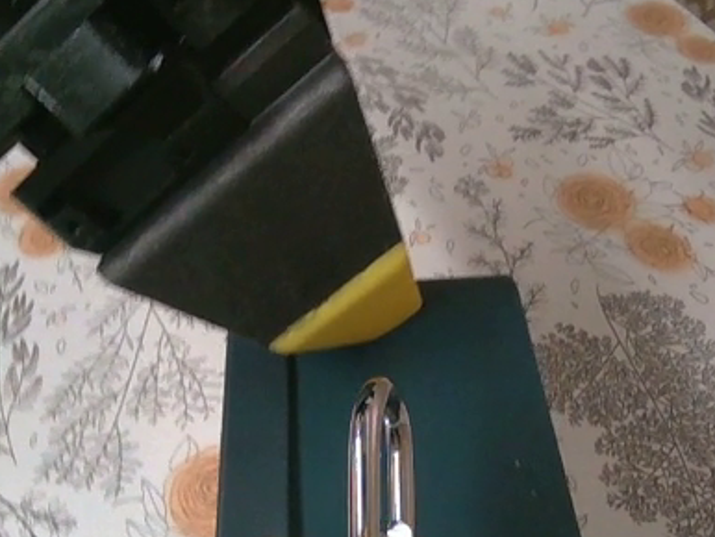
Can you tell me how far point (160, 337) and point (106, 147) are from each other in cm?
21.6

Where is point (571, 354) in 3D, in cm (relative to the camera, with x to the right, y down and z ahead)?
(9.5, 3.8, 32.0)

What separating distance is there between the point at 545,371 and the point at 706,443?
7.0 cm

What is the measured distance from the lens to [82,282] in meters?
0.355

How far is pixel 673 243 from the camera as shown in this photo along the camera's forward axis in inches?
14.20

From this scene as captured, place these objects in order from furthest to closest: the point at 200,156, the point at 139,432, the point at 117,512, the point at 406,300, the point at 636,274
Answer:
the point at 636,274 > the point at 139,432 > the point at 117,512 > the point at 406,300 > the point at 200,156

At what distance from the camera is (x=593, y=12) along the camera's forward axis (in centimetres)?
49.3

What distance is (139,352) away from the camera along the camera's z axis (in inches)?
12.88

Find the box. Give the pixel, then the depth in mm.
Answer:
[497,402], 169 mm

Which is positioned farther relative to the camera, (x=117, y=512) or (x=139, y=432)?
(x=139, y=432)

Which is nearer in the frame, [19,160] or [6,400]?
[6,400]

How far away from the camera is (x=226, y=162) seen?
129 millimetres

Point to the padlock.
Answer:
(378, 465)

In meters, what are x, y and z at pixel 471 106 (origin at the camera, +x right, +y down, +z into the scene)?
(0.067, -0.095, 0.432)

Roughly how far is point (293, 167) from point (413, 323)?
0.068 m

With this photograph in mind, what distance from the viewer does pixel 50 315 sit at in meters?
0.342

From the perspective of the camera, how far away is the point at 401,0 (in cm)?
50.8

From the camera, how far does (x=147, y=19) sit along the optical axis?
124 millimetres
